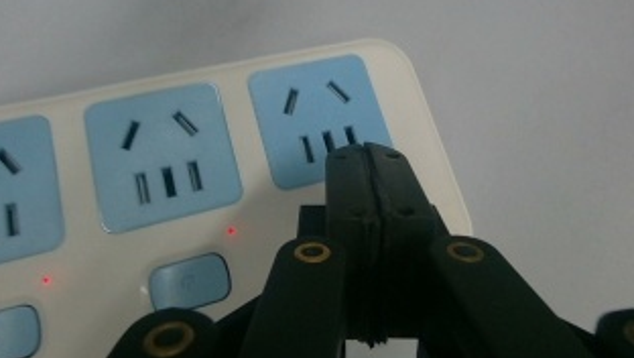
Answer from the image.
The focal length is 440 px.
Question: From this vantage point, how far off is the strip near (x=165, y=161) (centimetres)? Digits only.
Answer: 11.1

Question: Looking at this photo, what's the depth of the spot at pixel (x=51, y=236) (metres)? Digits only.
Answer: 0.103

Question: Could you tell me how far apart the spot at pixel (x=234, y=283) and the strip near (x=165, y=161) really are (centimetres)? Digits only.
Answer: 3.5

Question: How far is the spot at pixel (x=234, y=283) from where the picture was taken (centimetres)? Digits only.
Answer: 10.7

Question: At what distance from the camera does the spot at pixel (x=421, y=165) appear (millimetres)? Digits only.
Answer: 122

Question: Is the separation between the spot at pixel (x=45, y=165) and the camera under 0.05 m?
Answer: No.

